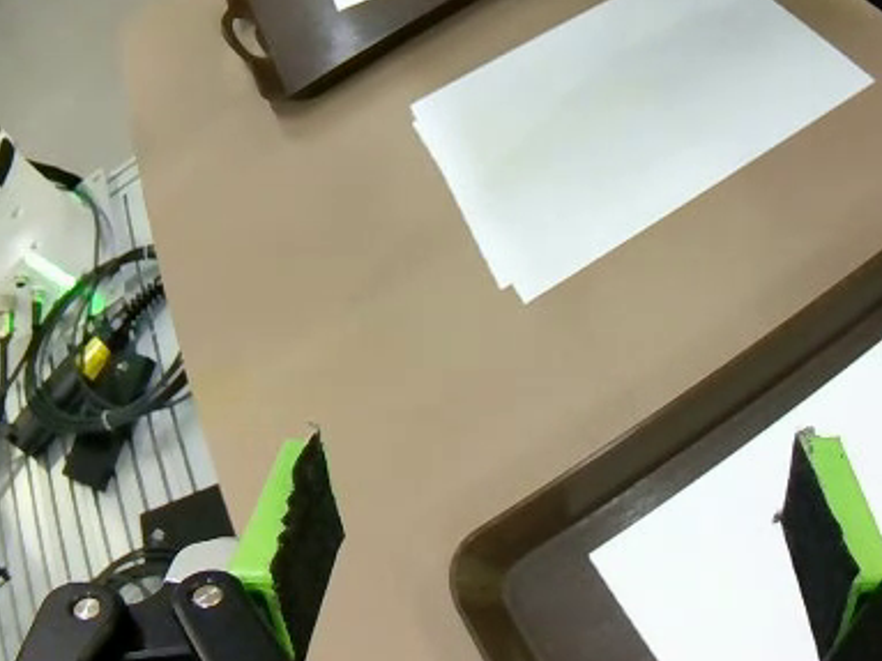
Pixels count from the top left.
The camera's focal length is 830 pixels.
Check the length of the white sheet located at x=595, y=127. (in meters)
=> 0.296 m
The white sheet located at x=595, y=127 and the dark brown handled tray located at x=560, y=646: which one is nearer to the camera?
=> the dark brown handled tray
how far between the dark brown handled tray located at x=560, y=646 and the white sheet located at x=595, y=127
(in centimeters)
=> 36.2 cm
